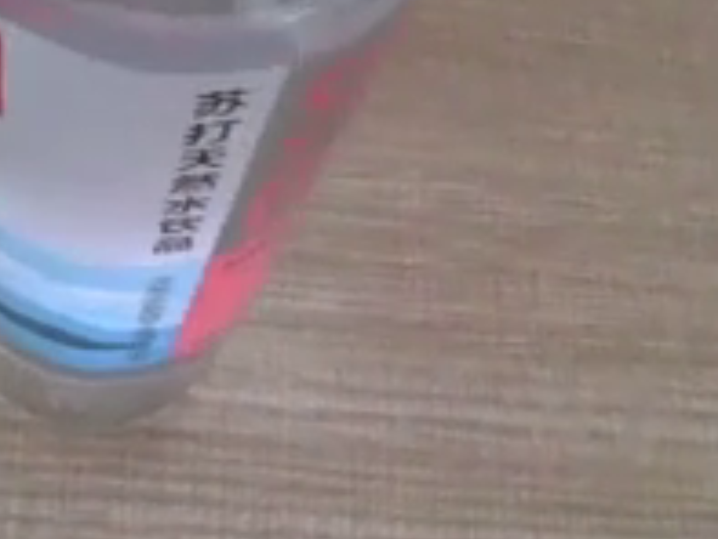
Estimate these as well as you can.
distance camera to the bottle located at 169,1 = 107 millimeters
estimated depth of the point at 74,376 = 199 millimeters
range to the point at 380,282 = 269 millimeters
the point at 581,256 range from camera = 285 millimeters
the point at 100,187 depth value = 131 millimeters
